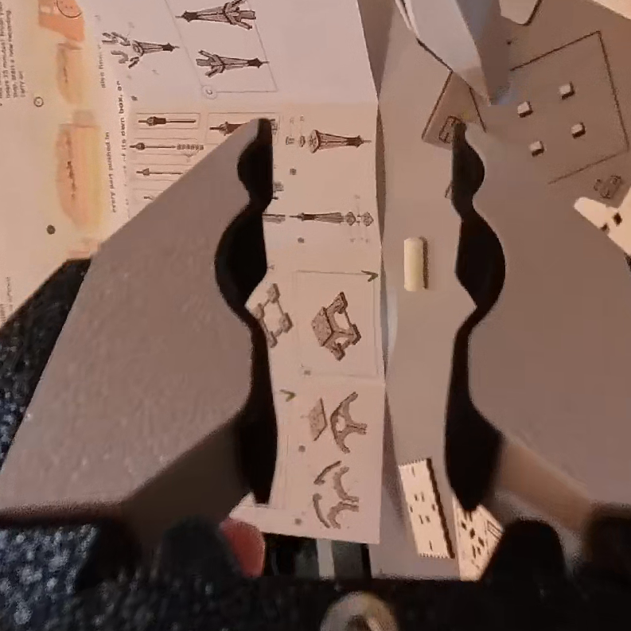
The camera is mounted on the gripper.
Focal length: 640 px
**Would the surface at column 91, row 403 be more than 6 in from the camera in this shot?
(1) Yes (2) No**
(2) No

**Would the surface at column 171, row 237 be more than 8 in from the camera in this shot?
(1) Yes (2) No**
(2) No

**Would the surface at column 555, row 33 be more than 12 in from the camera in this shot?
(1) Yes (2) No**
(2) No

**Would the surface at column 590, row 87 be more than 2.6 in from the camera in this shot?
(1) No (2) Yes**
(2) Yes

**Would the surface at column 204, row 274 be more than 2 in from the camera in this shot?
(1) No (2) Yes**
(2) Yes

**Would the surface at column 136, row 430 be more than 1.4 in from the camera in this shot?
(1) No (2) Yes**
(2) Yes

